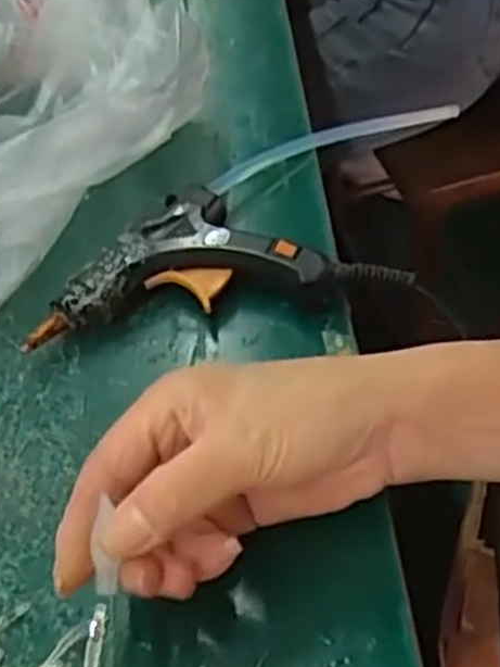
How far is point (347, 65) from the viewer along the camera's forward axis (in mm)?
974

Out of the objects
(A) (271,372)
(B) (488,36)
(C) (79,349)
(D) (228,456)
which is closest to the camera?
(D) (228,456)

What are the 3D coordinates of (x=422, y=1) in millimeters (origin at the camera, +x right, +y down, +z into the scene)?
(184, -352, 926)

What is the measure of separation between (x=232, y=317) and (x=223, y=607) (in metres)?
0.143

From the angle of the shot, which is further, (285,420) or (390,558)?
(390,558)

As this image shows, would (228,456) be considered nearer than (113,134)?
Yes

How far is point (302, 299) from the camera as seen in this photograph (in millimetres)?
402

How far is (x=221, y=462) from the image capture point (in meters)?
0.266

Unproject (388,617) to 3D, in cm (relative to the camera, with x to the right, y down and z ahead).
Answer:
(5.0, 10.2, 30.6)

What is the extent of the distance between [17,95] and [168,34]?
0.116 m

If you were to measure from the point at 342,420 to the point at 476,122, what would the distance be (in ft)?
2.796

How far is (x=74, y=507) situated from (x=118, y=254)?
167 mm

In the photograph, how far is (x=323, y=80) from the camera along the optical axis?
0.991m

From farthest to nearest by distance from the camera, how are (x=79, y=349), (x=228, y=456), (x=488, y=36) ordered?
(x=488, y=36), (x=79, y=349), (x=228, y=456)

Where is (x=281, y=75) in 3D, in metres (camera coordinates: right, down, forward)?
(0.020, -0.161, 0.541)

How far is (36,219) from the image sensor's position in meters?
0.420

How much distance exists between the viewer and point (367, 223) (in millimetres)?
1253

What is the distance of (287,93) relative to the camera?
0.513m

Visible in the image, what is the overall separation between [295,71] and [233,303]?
0.619 feet

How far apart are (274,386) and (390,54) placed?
0.757 metres

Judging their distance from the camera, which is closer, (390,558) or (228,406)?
(228,406)

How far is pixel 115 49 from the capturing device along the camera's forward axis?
50.1cm

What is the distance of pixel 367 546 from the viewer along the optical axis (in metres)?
0.324
